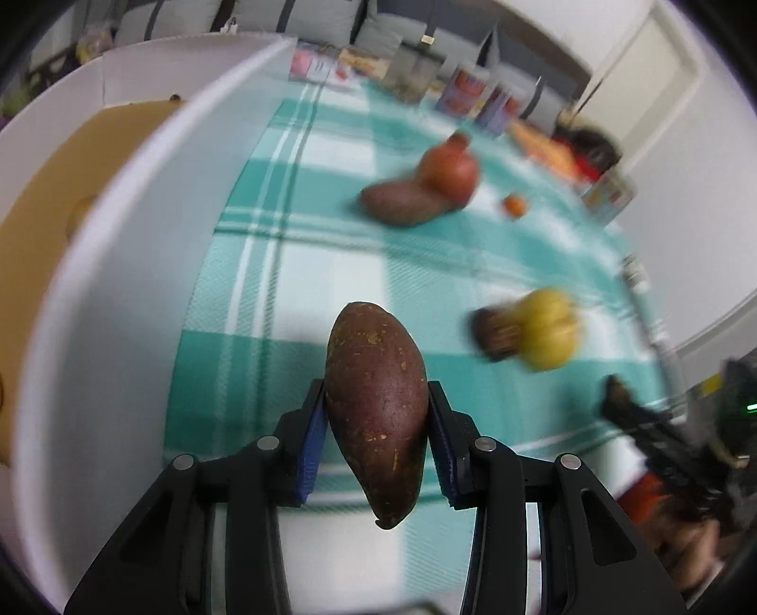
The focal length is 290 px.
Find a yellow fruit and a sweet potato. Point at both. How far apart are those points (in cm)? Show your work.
Yellow fruit: at (550, 329), depth ≈ 19.5 cm
Sweet potato: at (377, 389), depth ≈ 9.1 cm
Offset in the image plane ≈ 13.5 cm
Depth offset = 19.5 - 9.1 = 10.4 cm
Distance = sqrt(offset in the image plane^2 + depth offset^2) = sqrt(13.5^2 + 10.4^2) = 17.0 cm
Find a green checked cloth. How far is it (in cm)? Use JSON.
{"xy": [295, 250], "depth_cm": 20.1}
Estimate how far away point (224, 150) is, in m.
0.154
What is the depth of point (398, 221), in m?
0.232
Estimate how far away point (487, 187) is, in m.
0.351
